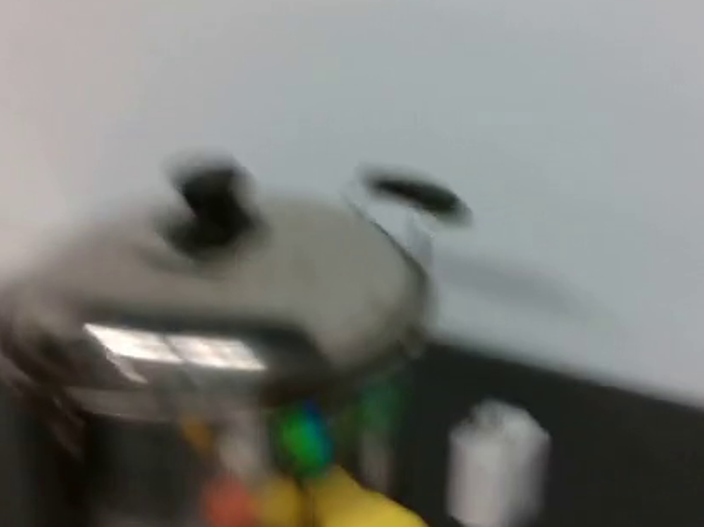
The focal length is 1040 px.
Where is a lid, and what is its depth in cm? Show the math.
Pixel: (229, 296)
Edges: (18, 292), (427, 283)
Apparent size = √((427 − 18)² + (292 − 283)²) = 409 px
Physical size ≈ 20.9 cm
Distance from the camera = focal length × physical size / apparent size = 1040 × 20.9 / 409 = 53.1 cm
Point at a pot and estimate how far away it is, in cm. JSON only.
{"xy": [229, 333], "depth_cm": 47.8}
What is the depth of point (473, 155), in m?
0.744
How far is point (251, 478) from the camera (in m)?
0.487
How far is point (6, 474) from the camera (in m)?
0.609
